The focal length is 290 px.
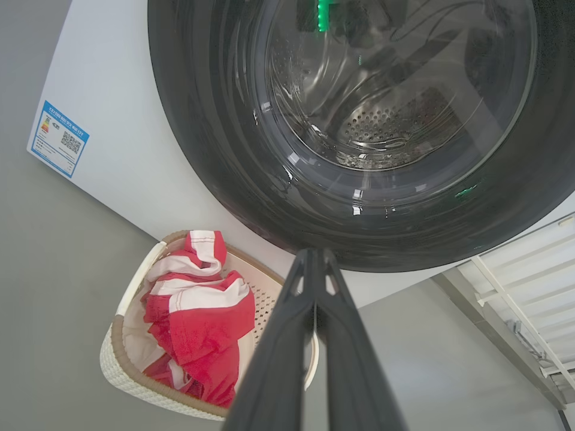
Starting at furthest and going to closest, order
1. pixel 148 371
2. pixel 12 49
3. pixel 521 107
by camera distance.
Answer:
pixel 12 49, pixel 148 371, pixel 521 107

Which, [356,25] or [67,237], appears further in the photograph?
[67,237]

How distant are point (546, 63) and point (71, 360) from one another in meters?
0.643

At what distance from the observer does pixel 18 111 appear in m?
0.508

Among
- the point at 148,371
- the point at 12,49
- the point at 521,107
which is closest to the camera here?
the point at 521,107

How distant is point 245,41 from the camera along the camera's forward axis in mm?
305

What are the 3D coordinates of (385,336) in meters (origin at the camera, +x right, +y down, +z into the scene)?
(0.315, 0.389, 0.933)

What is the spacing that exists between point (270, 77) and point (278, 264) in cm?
30.2

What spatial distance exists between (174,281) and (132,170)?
18.1cm

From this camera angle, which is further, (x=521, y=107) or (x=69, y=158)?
(x=69, y=158)

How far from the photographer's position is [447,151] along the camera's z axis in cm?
34.9

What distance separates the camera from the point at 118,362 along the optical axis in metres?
0.311

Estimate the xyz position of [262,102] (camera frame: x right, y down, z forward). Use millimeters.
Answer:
(-30, -139, 360)

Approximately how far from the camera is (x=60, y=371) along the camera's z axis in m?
0.387

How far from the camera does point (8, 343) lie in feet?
1.211

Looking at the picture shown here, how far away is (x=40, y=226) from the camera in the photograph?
45.6 cm

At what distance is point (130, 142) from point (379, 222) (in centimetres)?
36.1

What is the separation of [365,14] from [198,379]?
48.2cm

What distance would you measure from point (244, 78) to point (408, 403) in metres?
0.948

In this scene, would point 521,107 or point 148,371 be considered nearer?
point 521,107

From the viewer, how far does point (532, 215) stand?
316 mm

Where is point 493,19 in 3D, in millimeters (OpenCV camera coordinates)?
(203, -194, 261)

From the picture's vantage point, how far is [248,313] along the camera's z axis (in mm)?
415
